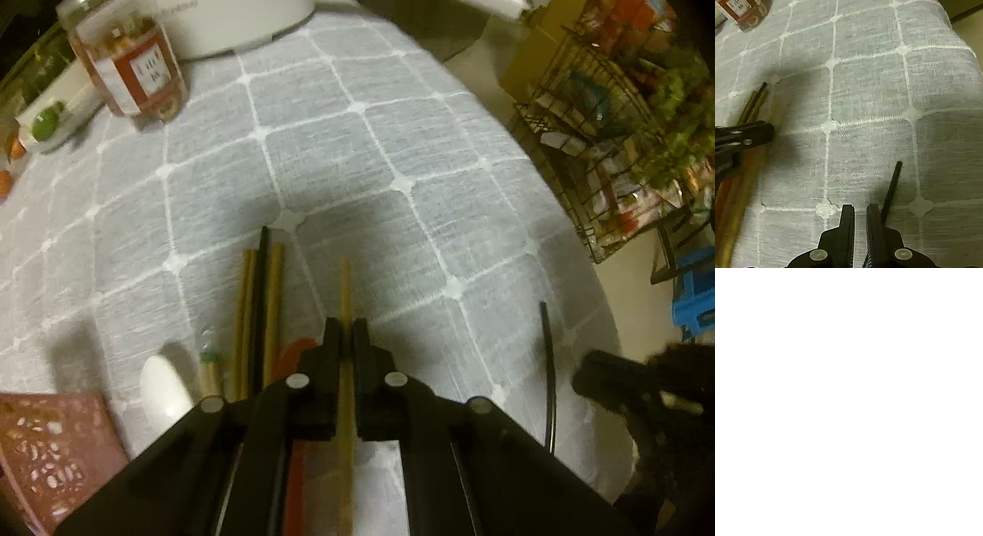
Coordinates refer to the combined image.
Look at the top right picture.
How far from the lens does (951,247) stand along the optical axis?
124mm

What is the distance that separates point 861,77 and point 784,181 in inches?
4.50

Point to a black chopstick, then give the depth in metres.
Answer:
[892, 185], 0.155 metres

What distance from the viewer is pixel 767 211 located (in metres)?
0.184

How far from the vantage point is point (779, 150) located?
0.202 metres

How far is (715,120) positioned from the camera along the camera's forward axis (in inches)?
10.16

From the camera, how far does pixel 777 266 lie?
0.530 feet

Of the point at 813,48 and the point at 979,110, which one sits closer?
the point at 979,110

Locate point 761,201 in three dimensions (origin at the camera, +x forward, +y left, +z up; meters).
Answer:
(0.190, 0.081, -0.060)

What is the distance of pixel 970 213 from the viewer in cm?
12.8

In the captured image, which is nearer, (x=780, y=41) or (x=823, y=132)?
(x=823, y=132)

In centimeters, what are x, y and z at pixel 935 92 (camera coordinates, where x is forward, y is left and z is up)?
(16.9, -6.8, 3.4)

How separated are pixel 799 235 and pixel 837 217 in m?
0.037

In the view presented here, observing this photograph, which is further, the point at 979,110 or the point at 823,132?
the point at 823,132

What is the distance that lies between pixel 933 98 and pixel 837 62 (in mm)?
100

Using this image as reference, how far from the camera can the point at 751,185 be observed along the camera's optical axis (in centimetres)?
20.0

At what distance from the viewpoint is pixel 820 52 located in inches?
9.05

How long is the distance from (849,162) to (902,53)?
0.356 feet
